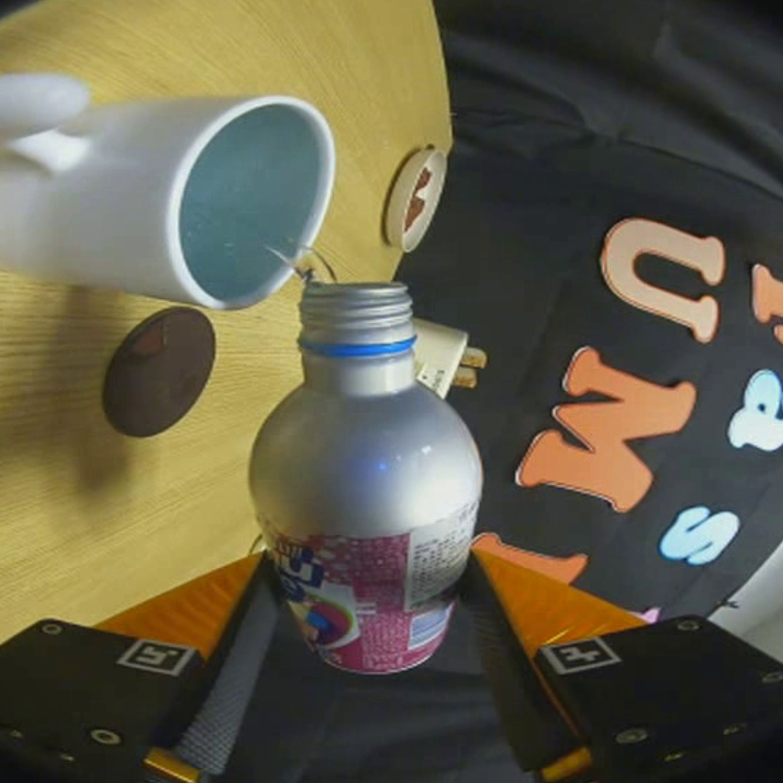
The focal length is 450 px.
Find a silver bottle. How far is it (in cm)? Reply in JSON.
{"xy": [363, 463], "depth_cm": 10.4}
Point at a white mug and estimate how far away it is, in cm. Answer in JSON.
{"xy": [153, 203], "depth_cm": 8.7}
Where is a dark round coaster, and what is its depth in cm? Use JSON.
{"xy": [158, 370], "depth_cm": 25.9}
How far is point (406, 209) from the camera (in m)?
0.57
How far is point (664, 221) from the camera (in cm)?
71.8
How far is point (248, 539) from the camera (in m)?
0.51
